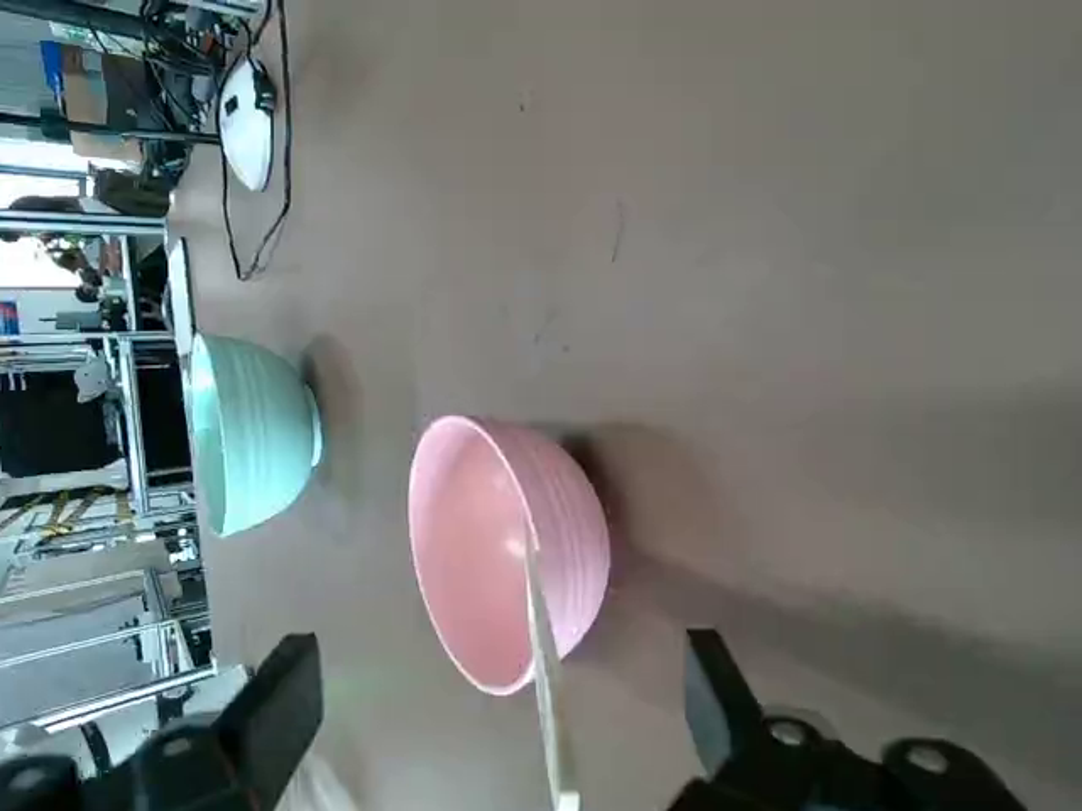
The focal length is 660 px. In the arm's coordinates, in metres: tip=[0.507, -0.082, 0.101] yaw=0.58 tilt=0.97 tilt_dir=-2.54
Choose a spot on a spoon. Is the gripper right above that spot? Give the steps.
Spoon: at (541, 644)
Spot straight below the gripper: (785, 547)
Gap right in the image ≈ -0.021 m
Gap up in the image ≈ -0.018 m
Image right, in the arm's axes = (cos(yaw), sin(yaw)) = (cos(0.58), sin(0.58)) = (0.836, 0.548)
Image up, in the arm's axes = (-sin(yaw), cos(yaw)) = (-0.548, 0.836)
Move = gap right · image right + gap up · image up = -0.021 · (0.836, 0.548) + (-0.018) · (-0.548, 0.836) = (-0.008, -0.027) m
New position = tip + move = (0.507, -0.082) + (-0.008, -0.027) = (0.499, -0.109) m
Distance to move = √((-0.008)² + (-0.027)²) = 0.028 m
Lined up (within 0.02 m)? 0.028 ≥ 0.02, so no
